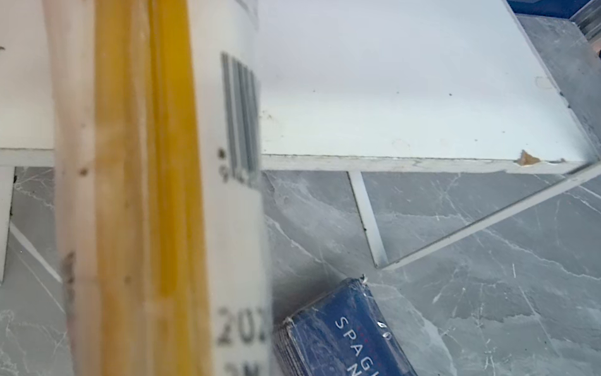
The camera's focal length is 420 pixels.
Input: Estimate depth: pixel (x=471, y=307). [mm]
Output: Pixel (x=471, y=307) is at a depth of 389 millimetres.
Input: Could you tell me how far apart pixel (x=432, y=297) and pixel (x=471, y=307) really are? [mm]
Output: Taking depth into account, pixel (x=432, y=297) and pixel (x=471, y=307) are 33 millimetres apart.
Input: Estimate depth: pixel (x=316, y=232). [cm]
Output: The estimated depth of pixel (x=316, y=232) from the camera is 35.5 centimetres.
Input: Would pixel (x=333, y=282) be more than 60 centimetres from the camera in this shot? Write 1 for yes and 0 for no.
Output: 0
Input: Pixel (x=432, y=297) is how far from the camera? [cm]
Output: Looking through the camera, pixel (x=432, y=297) is about 37.7 centimetres away.
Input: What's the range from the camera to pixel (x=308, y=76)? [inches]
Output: Looking through the camera, pixel (x=308, y=76) is about 7.4 inches away.
